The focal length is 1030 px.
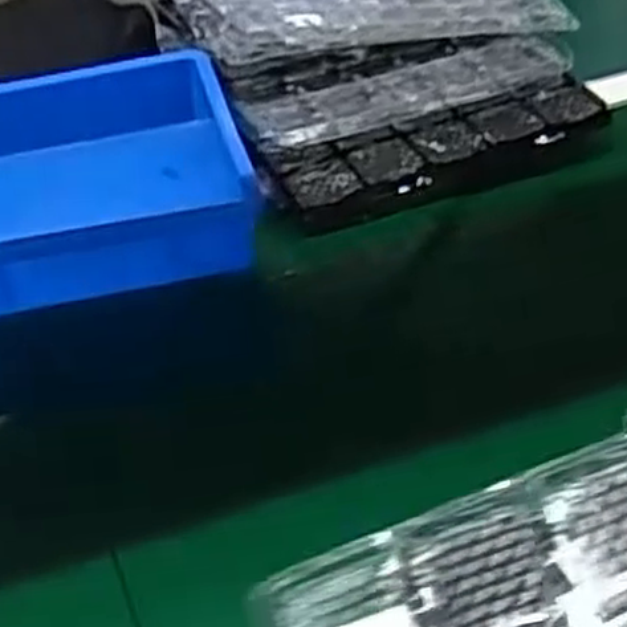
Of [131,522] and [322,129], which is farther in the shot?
[131,522]

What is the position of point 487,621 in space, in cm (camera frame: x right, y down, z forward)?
(5.9, 10.5, 34.3)

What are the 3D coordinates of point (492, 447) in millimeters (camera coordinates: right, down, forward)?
(114, 85, 649)

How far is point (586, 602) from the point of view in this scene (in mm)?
332

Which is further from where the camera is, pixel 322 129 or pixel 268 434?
pixel 268 434

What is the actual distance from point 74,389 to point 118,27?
0.328 metres

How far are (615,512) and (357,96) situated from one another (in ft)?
1.887

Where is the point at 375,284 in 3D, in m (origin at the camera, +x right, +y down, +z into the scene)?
(0.056, -0.025, 0.934)

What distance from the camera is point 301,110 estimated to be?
2.772 ft

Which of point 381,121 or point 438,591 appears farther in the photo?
point 381,121

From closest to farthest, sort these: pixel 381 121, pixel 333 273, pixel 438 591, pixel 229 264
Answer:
pixel 438 591 → pixel 229 264 → pixel 381 121 → pixel 333 273

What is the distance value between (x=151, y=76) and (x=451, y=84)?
0.818 ft

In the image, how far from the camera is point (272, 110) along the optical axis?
852 millimetres

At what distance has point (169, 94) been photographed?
883 mm

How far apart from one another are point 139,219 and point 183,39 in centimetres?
26.8

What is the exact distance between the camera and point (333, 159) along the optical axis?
2.701ft

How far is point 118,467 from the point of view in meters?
0.955

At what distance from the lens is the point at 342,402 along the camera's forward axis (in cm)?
95.3

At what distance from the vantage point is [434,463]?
645 mm

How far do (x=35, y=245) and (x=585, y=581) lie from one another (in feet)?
1.673

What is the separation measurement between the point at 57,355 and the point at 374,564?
2.083 ft

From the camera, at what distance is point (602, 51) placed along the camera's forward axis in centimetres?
151.5

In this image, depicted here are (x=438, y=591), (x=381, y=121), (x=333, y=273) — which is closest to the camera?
(x=438, y=591)
